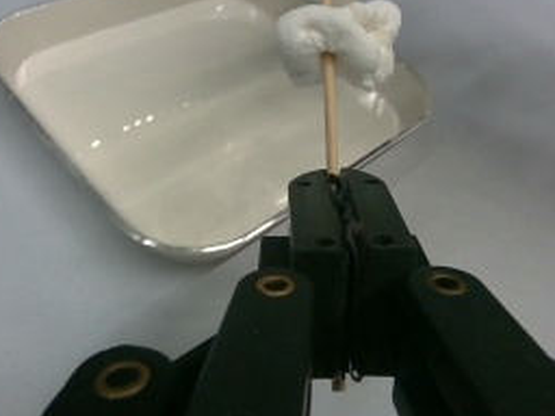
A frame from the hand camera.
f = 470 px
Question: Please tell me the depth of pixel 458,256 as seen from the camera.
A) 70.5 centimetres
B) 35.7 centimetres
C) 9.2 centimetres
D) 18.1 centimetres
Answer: D

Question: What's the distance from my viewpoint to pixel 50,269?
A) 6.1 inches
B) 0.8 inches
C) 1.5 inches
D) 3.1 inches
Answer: A

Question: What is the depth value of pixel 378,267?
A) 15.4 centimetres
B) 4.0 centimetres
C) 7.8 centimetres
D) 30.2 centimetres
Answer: C

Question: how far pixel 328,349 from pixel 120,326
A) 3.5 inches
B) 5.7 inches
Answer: A

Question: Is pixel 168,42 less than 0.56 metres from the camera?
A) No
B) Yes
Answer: B

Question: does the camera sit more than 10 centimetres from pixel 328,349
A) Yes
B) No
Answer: B

